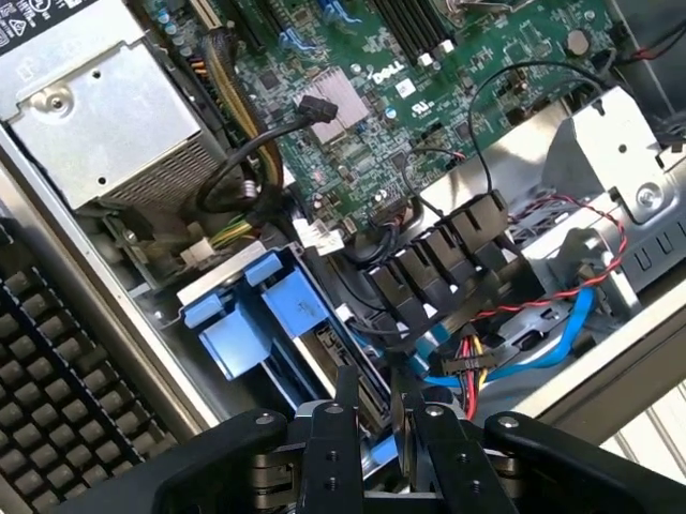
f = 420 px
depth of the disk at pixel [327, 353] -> roughly 202 mm
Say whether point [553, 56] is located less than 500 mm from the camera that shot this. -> yes
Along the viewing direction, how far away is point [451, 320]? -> roughly 175 mm
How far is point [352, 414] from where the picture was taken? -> roughly 105 mm
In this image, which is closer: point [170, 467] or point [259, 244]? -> point [170, 467]
